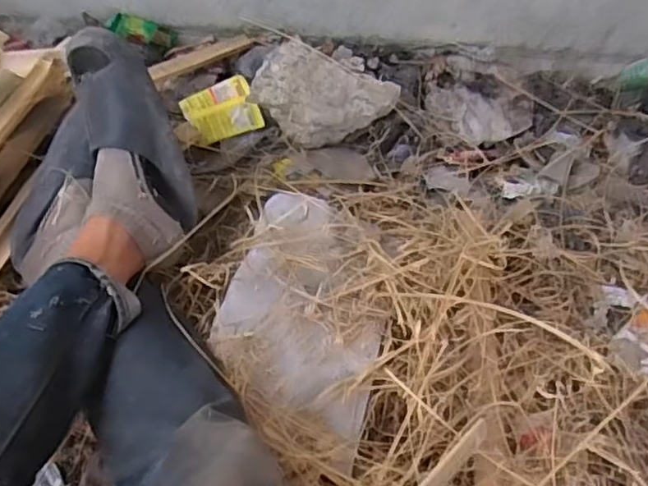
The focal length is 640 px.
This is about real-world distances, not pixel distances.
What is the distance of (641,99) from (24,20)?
116.0 cm

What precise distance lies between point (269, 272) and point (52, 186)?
0.310 m

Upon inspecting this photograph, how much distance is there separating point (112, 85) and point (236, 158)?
31.0cm

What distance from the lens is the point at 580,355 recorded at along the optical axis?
0.825 metres

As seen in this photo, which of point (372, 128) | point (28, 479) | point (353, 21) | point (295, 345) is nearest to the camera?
point (28, 479)

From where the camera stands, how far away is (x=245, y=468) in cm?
49.0

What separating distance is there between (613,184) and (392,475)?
716 millimetres

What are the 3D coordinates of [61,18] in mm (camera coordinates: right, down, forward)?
(-456, -390, 1102)

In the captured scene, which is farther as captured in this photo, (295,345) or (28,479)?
(295,345)

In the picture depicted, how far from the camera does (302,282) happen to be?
788 millimetres

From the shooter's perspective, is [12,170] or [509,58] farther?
[509,58]

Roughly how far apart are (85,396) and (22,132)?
0.420 m

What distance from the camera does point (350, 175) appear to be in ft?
3.409

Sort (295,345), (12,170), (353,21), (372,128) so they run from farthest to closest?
1. (353,21)
2. (372,128)
3. (12,170)
4. (295,345)

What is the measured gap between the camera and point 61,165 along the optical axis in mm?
832

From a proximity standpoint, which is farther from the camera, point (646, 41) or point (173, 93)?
point (646, 41)

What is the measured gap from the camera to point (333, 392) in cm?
71.5

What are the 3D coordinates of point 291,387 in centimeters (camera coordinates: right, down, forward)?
(-3.6, 16.0, 71.1)

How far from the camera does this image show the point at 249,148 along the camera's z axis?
3.503 ft

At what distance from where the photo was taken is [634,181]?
1.151 meters

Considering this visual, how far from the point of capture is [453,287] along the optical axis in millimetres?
810

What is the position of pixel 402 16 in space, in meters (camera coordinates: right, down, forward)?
(0.146, -0.424, 1.213)

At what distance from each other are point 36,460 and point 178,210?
36.9cm
